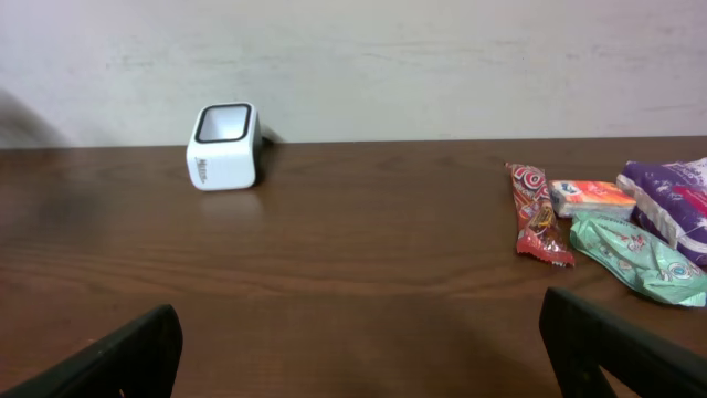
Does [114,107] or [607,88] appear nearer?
[607,88]

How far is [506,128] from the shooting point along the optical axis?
1.916 ft

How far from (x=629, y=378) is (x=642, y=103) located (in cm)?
65.2

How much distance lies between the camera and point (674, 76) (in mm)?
526

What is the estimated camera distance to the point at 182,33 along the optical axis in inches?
21.46

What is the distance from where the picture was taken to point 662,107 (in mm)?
550

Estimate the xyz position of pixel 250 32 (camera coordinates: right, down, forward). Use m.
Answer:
(-0.151, -0.248, 0.538)

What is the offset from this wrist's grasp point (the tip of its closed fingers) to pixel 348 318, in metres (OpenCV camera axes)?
(-0.001, 0.067, 0.204)

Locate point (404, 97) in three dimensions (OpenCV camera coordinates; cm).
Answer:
(8.7, -15.8, 57.0)

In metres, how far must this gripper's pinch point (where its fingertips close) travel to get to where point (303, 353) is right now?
0.200

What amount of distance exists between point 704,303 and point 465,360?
0.192 metres

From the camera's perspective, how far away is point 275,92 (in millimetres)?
581

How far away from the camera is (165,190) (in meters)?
0.504

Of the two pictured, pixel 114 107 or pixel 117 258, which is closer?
pixel 117 258

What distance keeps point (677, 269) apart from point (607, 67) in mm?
369

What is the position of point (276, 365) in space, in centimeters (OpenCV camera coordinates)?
(-5.4, 12.5, 26.5)

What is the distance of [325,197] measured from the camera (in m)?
0.465

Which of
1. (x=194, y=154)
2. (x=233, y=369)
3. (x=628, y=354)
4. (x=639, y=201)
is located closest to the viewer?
(x=628, y=354)

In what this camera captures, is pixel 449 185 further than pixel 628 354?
Yes

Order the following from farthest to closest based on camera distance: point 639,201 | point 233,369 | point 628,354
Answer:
1. point 639,201
2. point 233,369
3. point 628,354

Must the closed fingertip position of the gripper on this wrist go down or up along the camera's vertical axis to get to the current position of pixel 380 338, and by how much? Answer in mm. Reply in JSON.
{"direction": "down", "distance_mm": 76}

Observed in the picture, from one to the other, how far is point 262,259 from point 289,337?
0.104m

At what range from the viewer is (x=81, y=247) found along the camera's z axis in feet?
1.311

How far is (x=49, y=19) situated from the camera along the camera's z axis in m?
0.550

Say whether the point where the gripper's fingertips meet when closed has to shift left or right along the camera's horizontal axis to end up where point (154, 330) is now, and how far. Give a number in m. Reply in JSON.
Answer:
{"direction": "left", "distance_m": 0.046}

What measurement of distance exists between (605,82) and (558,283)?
38.7 centimetres

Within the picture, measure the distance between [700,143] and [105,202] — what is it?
0.878m
